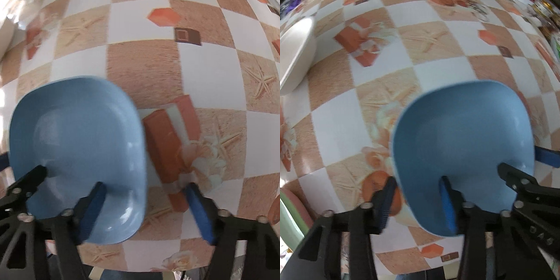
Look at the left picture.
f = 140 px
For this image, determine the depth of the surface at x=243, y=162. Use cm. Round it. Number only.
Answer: 12
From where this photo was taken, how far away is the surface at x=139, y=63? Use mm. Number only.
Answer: 130
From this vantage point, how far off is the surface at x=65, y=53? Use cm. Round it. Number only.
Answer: 14
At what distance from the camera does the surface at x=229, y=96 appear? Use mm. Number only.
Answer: 123
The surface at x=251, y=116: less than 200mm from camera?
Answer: yes
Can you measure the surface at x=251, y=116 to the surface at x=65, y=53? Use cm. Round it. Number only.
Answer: 23
